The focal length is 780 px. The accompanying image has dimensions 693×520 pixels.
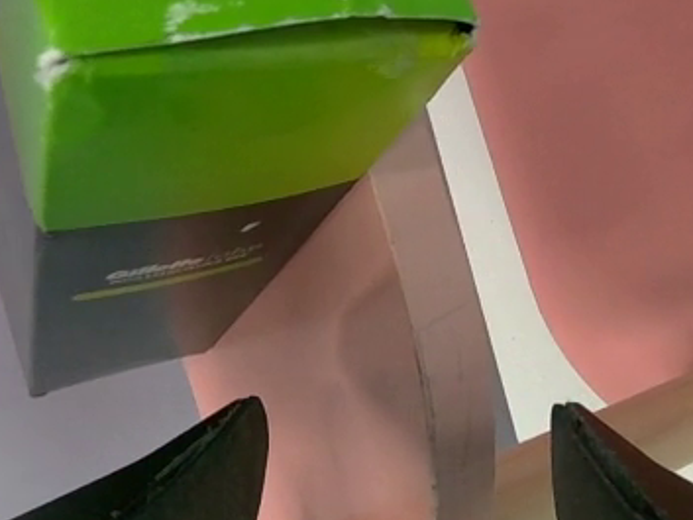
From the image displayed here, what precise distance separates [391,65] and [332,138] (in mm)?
20

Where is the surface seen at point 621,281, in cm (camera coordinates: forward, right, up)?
(31.2, 11.5, -0.9)

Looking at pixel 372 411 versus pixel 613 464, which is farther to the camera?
pixel 372 411

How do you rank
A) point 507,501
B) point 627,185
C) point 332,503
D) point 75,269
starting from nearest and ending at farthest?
1. point 75,269
2. point 332,503
3. point 507,501
4. point 627,185

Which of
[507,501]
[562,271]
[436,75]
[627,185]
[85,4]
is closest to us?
[85,4]

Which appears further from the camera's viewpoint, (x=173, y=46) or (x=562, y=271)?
(x=562, y=271)

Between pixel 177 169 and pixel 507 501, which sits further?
pixel 507 501

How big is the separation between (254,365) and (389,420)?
0.263 ft

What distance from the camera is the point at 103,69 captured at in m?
0.085

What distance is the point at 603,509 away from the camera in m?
0.100

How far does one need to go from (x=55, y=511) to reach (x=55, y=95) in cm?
4.7

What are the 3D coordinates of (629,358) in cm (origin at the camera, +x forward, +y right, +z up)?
(31.5, 12.0, -4.2)

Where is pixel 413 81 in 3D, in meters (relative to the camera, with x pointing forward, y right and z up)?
(0.110, 0.010, 0.025)

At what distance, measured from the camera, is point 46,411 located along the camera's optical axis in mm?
393

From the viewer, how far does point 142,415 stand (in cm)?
41.0

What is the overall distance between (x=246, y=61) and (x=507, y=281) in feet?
1.169

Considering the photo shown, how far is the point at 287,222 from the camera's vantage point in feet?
0.505

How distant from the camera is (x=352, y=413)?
0.170m

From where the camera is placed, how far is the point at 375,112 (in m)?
0.117

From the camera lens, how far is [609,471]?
0.098 m

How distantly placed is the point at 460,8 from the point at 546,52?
0.247 m

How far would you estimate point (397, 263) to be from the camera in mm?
139
